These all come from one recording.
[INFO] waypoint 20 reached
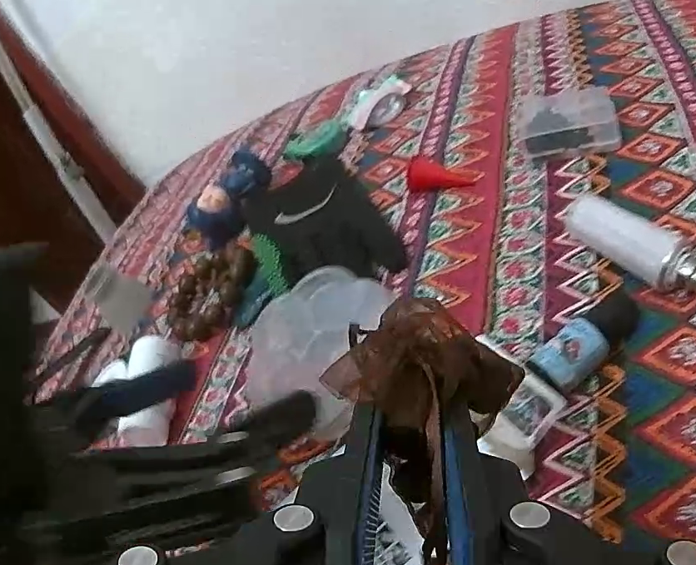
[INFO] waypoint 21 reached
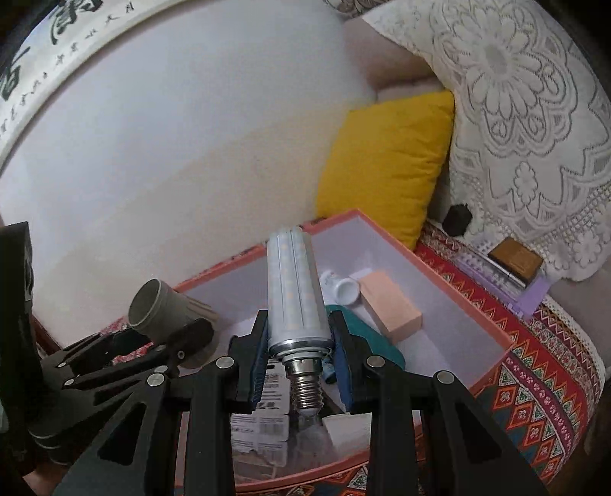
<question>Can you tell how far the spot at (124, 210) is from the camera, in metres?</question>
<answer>0.554 meters</answer>
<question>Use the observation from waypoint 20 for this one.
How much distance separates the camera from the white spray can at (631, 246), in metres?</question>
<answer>0.241 meters</answer>
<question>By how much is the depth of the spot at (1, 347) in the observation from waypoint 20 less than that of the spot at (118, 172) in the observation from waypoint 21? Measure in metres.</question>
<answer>0.370 meters</answer>
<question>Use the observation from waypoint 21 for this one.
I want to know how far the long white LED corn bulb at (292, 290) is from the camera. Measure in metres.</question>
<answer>0.118 meters</answer>
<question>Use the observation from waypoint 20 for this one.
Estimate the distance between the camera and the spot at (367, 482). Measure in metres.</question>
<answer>0.087 meters</answer>
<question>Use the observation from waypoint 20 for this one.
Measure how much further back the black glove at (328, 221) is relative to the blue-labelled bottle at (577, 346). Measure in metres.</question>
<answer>0.165 meters</answer>
